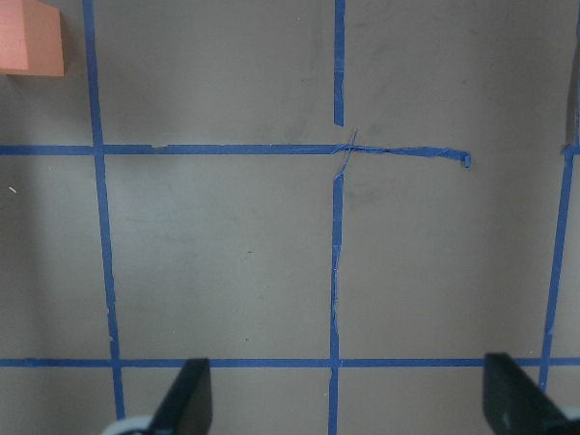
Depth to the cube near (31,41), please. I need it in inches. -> 15.3
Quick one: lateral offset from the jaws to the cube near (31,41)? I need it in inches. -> 10.1 left
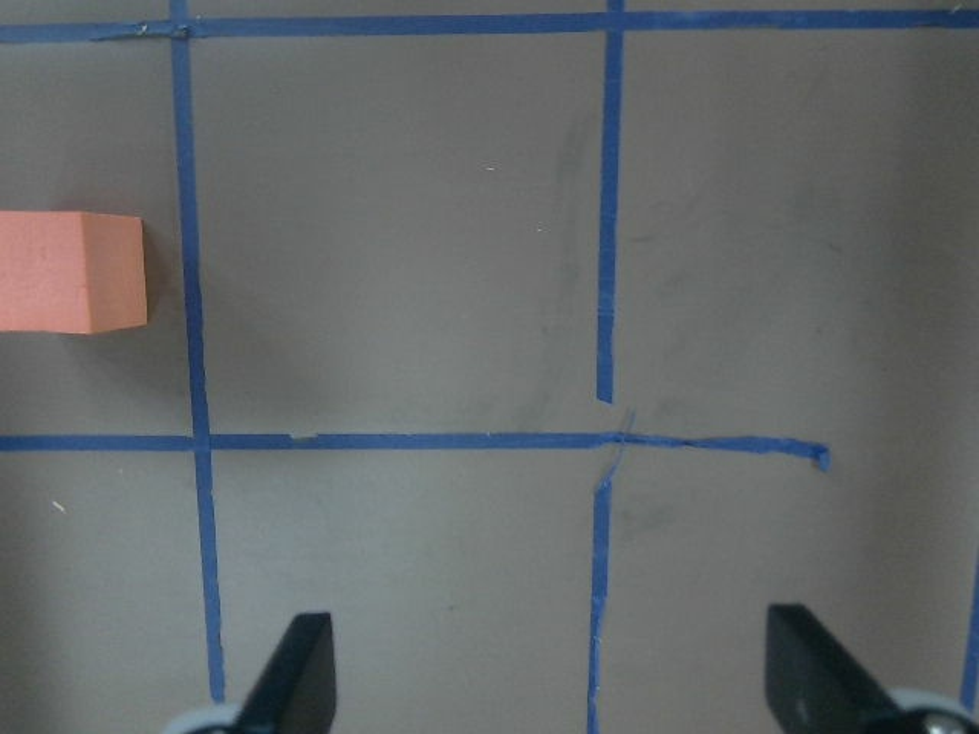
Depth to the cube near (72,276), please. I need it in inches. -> 14.1
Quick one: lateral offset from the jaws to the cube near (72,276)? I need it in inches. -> 8.9 left
